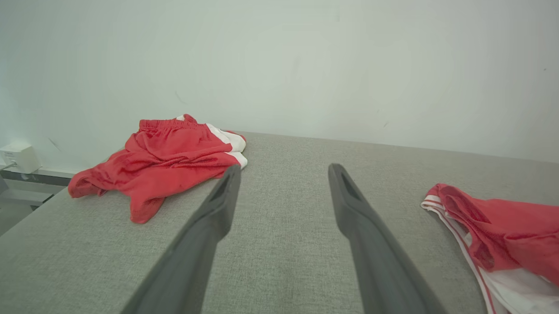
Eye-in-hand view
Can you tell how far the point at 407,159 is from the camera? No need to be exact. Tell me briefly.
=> Depth: 40 cm.
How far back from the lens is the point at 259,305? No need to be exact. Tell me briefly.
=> Close to 17 cm.
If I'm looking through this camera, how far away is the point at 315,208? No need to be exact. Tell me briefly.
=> About 26 cm from the camera.
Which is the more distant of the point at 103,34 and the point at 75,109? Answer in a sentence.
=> The point at 75,109 is more distant.
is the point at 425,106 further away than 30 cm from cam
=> Yes
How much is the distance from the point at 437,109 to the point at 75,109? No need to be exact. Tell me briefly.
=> Roughly 104 cm.
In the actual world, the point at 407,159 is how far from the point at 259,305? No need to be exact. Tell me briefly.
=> Around 36 cm.
